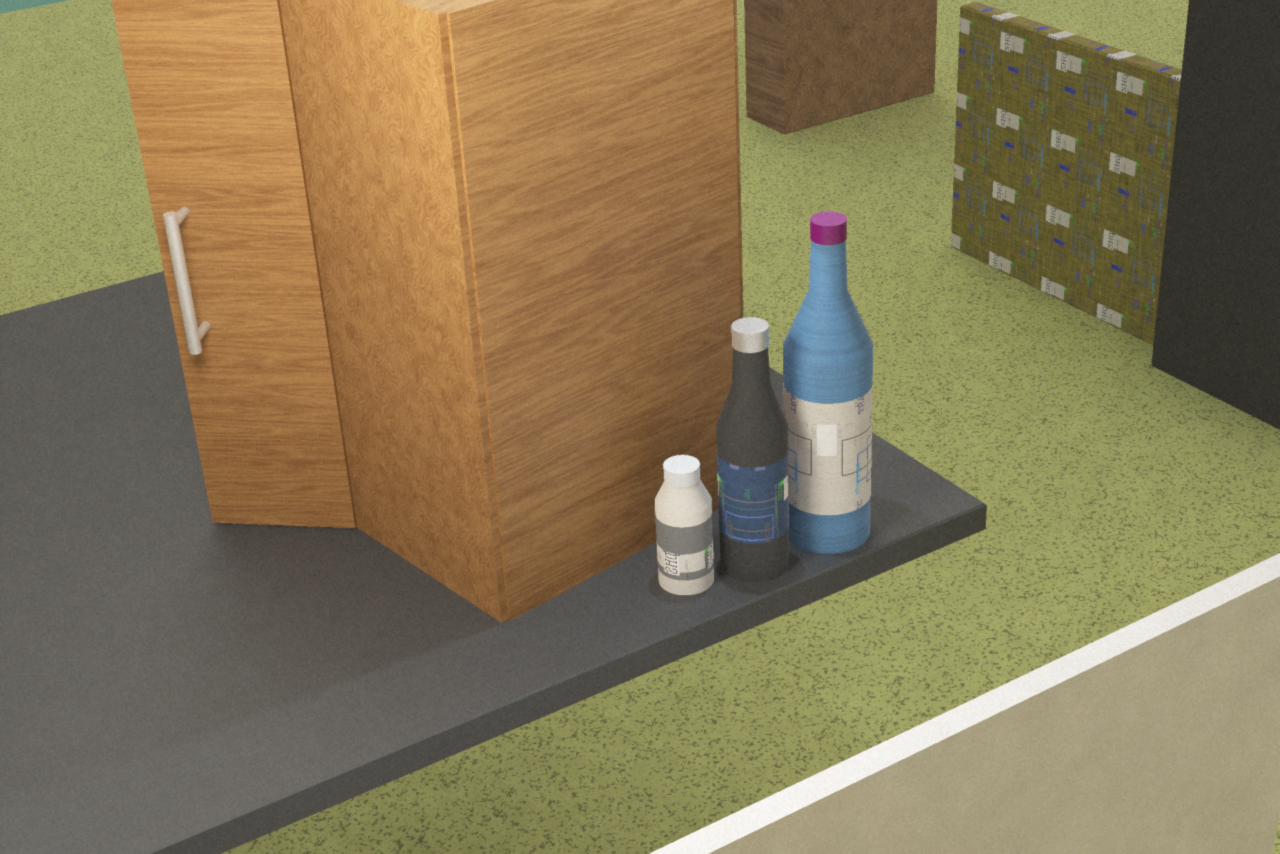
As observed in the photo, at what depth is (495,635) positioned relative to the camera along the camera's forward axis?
1513 mm

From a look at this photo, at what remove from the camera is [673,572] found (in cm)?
154.2

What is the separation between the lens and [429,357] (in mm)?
1456

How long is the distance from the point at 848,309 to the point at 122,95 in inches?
148.77

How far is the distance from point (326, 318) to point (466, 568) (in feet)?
0.81

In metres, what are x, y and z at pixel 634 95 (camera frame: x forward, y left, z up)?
(1.420, 0.004, 0.258)

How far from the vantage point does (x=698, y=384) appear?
5.215 feet

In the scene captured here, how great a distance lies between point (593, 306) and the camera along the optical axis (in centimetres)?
146.9

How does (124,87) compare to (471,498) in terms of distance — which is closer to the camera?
(471,498)

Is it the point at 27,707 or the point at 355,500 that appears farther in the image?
the point at 355,500

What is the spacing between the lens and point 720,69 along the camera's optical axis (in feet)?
4.84

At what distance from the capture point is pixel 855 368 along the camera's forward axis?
1511mm

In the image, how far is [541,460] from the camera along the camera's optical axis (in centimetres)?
148.9

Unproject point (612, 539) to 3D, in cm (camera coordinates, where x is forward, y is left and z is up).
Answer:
(158.3, 2.4, -9.8)

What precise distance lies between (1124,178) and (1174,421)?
47.1 centimetres

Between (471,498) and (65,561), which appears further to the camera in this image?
(65,561)

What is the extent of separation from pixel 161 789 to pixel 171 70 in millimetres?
567
